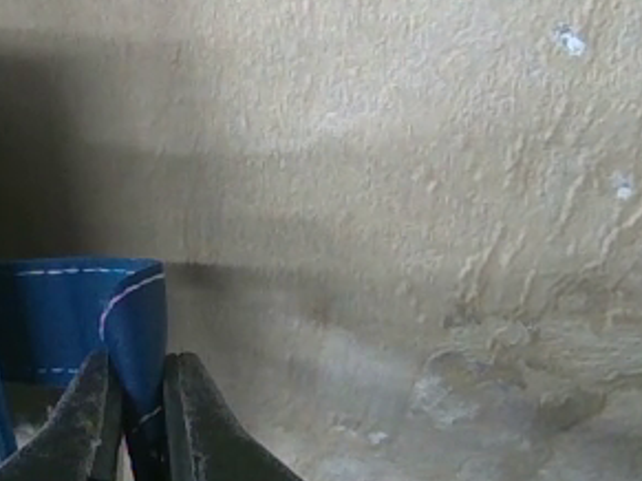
### Estimate depth: point (334,338). (Unit: cm) No need to be exact.
Approx. 16 cm

### How much more distant from the viewpoint is point (459,349) than point (98,457), in cm? No need to be exact.
Approx. 5 cm

### What's the depth to point (596,325), in cm? No need to be exact.
Approx. 14 cm

### Calculate the distance from point (530,356) to point (98,457). (Unit: cm) No need to be exact.
Approx. 7 cm

### How far off is point (530,356) from whoever took this picture, in cm? No need to be exact.
Approx. 14 cm

### Camera distance of point (592,182), in cm? No need to be exact.
Approx. 13 cm

### Tell me the distance from the camera to point (89,265). (Unit: cm) No need to be exact.
Approx. 15 cm

### Tell me the distance between point (592,182) and point (596,325). (Unit: cm) No need to be exact.
Approx. 2 cm

